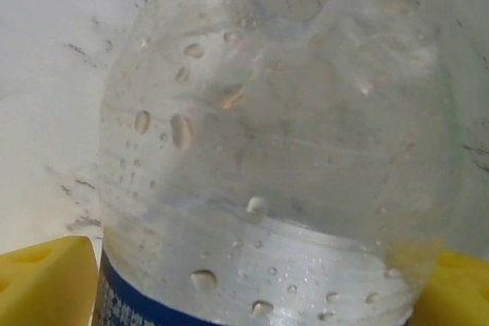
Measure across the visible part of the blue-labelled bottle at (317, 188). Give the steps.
Actual span ≈ 10.1 cm
Opposite edges: (100, 175), (453, 197)
Span in the image = √((453 − 100)² + (197 − 175)²) = 354 px
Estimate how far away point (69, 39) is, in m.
0.098
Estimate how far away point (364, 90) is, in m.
0.108
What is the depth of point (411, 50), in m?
0.116
